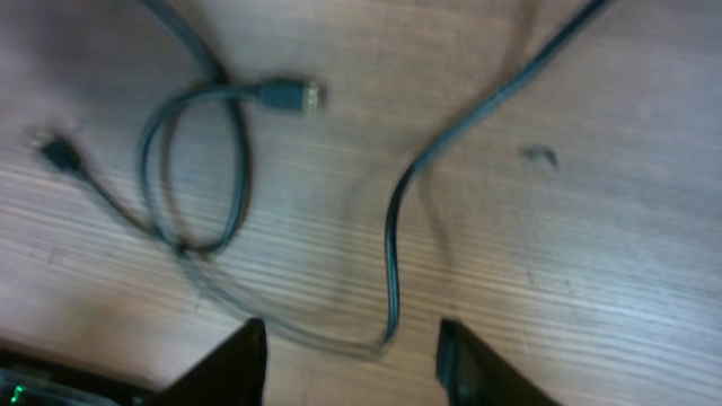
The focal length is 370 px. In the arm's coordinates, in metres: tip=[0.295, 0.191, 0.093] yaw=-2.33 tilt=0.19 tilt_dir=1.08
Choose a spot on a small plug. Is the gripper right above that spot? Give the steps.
Small plug: at (291, 95)
Going straight down, the gripper lands at: (397, 175)
Offset right in the picture ~ -0.053 m
Offset up in the picture ~ 0.039 m
Picture right, in the arm's axes = (cos(yaw), sin(yaw)) = (cos(-2.33), sin(-2.33)) = (-0.688, -0.725)
Picture up, in the arm's axes = (-sin(yaw), cos(yaw)) = (0.725, -0.688)
Move = offset right * picture right + offset up * picture up = -0.053 * (-0.688, -0.725) + 0.039 * (0.725, -0.688) = (0.065, 0.012) m
Target = tip + move = (0.295, 0.191) + (0.065, 0.012) = (0.360, 0.203) m
Length of the move = sqrt(0.065**2 + 0.012**2) = 0.066 m
Lined up (within 0.02 m)? 0.066 >= 0.02, so no
